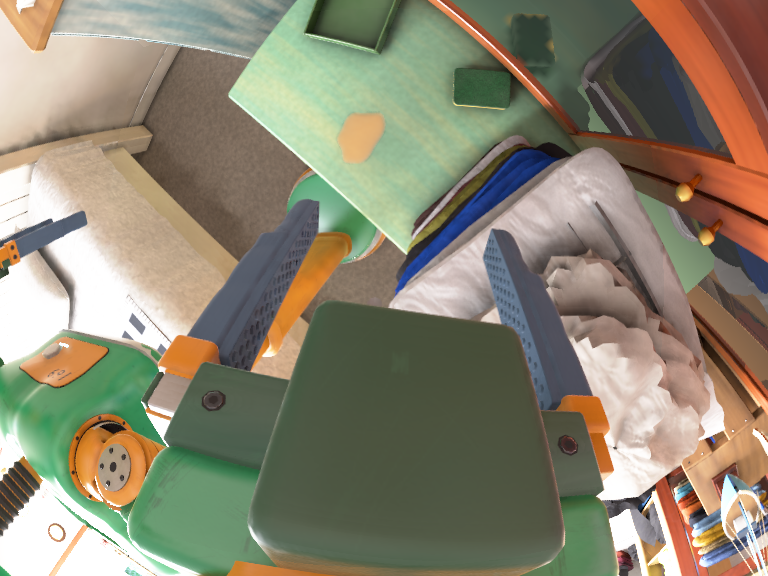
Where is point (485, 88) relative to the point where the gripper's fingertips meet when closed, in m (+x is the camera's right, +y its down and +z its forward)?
(0.156, -0.298, 0.336)

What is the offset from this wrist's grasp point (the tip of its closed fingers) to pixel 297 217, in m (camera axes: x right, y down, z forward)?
(-0.045, -0.001, -0.023)

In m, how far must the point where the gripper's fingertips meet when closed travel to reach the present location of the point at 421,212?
0.500

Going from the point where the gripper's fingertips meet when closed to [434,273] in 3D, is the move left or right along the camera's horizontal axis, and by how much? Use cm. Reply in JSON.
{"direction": "right", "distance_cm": 3.7}

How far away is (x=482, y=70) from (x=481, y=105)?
0.061 meters

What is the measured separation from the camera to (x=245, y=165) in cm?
143.3

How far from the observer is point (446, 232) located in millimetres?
382

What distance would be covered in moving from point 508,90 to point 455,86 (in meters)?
0.088

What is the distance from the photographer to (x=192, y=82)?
4.224ft

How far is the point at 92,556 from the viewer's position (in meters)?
3.818

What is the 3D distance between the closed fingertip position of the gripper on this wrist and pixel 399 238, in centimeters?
51.9

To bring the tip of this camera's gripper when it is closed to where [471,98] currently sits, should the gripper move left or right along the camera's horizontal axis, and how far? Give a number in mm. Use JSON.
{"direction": "right", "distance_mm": 134}

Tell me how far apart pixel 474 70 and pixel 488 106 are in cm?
6.5

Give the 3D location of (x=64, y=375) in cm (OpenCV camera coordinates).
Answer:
(-34.9, 9.6, 27.0)

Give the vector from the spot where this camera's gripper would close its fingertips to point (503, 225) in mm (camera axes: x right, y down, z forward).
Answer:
(93, -26, 126)

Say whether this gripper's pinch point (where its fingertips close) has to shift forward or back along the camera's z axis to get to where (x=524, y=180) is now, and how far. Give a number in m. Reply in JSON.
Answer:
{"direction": "forward", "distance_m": 0.154}

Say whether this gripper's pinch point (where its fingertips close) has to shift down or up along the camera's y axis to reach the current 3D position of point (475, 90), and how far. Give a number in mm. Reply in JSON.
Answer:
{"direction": "up", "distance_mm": 295}

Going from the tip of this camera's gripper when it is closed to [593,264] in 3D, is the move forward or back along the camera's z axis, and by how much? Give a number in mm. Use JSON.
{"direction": "forward", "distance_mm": 75}

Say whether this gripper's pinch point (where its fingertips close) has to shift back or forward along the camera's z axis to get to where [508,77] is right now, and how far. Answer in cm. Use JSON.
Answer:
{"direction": "forward", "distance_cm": 32.0}

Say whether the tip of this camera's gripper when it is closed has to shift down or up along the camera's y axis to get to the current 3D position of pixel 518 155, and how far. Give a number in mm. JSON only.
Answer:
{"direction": "up", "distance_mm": 113}
